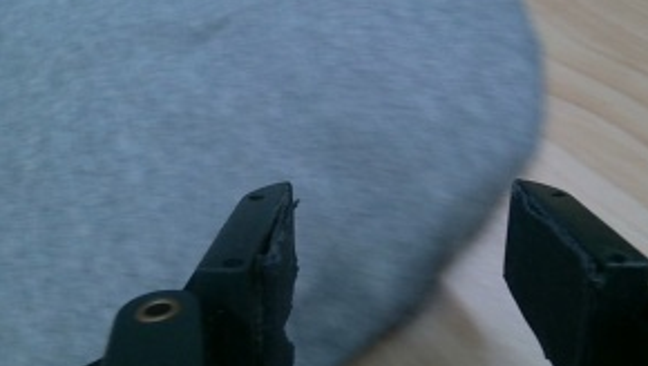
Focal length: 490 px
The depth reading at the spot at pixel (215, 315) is 2.8 inches.
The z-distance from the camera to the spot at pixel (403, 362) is 4.5 inches.
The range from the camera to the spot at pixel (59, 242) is 5.3 inches.
